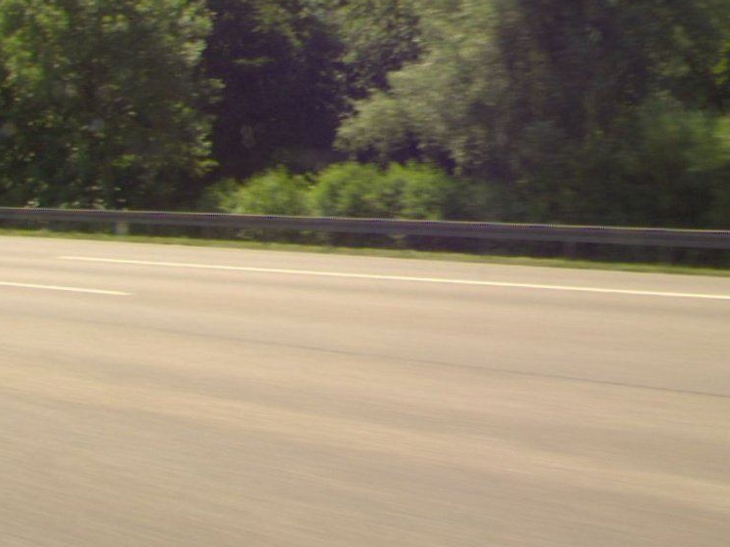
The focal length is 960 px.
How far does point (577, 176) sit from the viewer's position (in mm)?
24374

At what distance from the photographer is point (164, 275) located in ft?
50.3

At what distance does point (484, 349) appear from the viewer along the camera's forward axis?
8317mm

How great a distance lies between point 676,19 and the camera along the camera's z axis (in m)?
30.6

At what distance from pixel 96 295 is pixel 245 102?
39.1 metres

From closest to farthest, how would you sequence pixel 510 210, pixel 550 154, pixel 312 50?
pixel 510 210 < pixel 550 154 < pixel 312 50

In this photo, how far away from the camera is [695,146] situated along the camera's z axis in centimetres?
2258

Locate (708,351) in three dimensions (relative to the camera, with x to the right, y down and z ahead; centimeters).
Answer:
(294, 64, 818)

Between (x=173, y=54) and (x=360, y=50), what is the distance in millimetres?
13816

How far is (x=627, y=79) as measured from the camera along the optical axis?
1152 inches

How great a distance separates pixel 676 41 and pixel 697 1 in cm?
396

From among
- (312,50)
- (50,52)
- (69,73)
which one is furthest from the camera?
(312,50)

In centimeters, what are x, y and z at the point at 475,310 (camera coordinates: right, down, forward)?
(128, 40, 1107)

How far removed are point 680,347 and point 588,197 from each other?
17004 mm

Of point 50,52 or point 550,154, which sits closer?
point 550,154

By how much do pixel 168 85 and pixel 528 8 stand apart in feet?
45.6

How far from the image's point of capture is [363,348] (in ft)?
27.4

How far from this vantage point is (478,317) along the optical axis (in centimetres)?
1035

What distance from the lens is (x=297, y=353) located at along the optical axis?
8180mm

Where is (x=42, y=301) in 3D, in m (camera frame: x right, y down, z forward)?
(-3.83, 0.30, 11.79)

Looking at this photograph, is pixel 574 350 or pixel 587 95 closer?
pixel 574 350

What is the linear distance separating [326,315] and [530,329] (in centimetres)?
239
